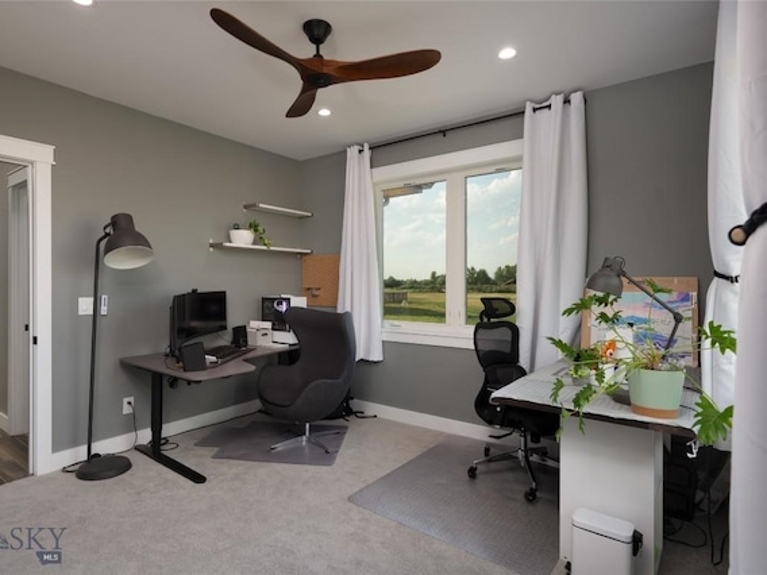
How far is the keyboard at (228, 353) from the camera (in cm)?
338.1
